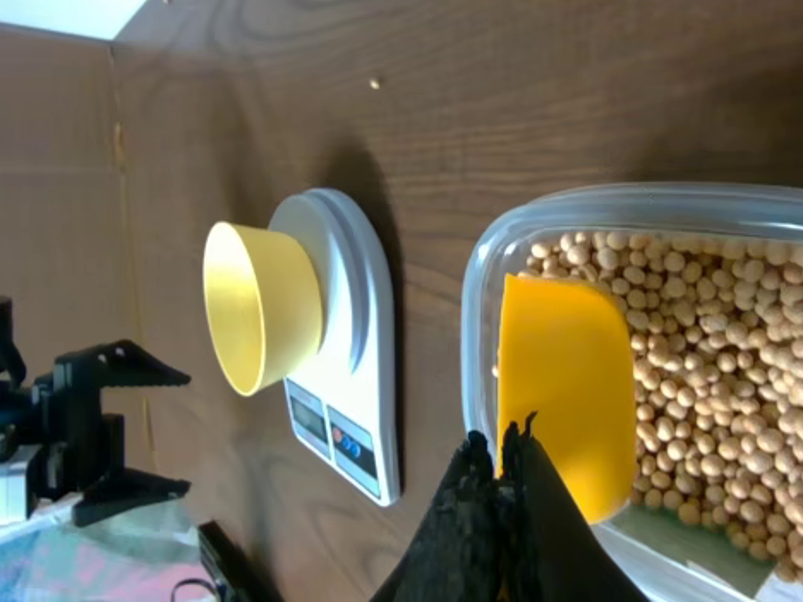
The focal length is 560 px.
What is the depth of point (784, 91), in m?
0.189
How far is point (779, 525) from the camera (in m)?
0.158
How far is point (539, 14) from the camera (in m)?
0.262
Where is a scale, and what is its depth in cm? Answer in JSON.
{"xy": [338, 386], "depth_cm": 40.8}
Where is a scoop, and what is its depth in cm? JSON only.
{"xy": [563, 355], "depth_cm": 12.7}
